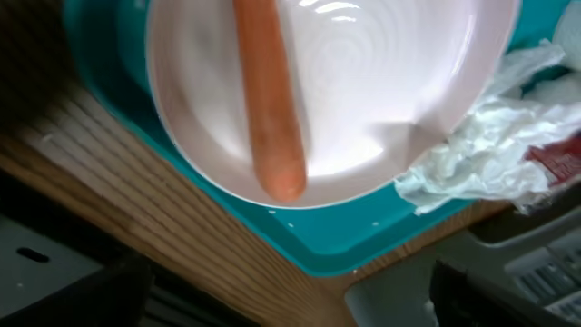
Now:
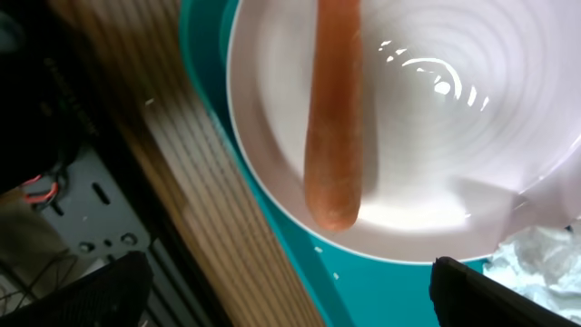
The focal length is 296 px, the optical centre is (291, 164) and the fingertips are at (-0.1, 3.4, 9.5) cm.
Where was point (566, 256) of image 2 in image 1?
[447, 162]
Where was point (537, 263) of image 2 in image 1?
[437, 177]
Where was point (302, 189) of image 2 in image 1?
[252, 174]
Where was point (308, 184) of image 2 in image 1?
[262, 173]
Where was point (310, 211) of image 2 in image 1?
[269, 193]
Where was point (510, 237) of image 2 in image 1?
[416, 161]
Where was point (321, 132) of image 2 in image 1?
[265, 129]
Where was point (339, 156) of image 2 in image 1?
[287, 145]
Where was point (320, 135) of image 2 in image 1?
[264, 132]
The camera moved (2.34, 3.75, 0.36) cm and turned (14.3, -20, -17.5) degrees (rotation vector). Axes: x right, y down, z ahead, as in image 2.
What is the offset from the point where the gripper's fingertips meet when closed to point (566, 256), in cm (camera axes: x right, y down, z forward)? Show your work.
Same point in image 1: (447, 162)
Lens distortion: small
Without the rotation = (447, 162) rotated by (-14.3, 20, 17.5) degrees = (609, 336)
Parallax in y = 336 − 256 = 80 px
Pixels from centre = 336 − 164 = 172 px
Depth = (focal length × move down − pixels from centre × move ahead) / parallax = (296 × 3.75 − 172 × 0.36) / 80 = (1110 − 61.92) / 80 = 1048.08 / 80 = 13.1 cm
Right of the camera = (x − centre x) × depth / focal length = (566 − 291) × 13.1 / 296 = 12.2 cm
Down from the camera = (y − centre y) × depth / focal length = (256 − 164) × 13.1 / 296 = 4.1 cm
From the fingertips = (right, down, depth) − fingertips = (12.2, 4.1, 13.1) − (-0.1, 3.4, 9.5) = (12.3, 0.7, 3.6) cm
Between the fingers? no
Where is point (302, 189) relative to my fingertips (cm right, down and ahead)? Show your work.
Same point in image 1: (252, 174)
Lens distortion: small
Without the rotation = (252, 174) rotated by (-14.3, 20, 17.5) degrees = (343, 254)
Parallax in y = 254 − 189 = 65 px
Pixels from centre = 254 − 164 = 90 px
Depth = (focal length × move down − pixels from centre × move ahead) / parallax = (296 × 3.75 − 90 × 0.36) / 65 = (1110 − 32.4) / 65 = 1077.6 / 65 = 16.6 cm
Right of the camera = (x − centre x) × depth / focal length = (302 − 291) × 16.6 / 296 = 0.6 cm
Down from the camera = (y − centre y) × depth / focal length = (189 − 164) × 16.6 / 296 = 1.4 cm
From the fingertips = (right, down, depth) − fingertips = (0.6, 1.4, 16.6) − (-0.1, 3.4, 9.5) = (0.7, -2.0, 7.1) cm
Between the fingers? no
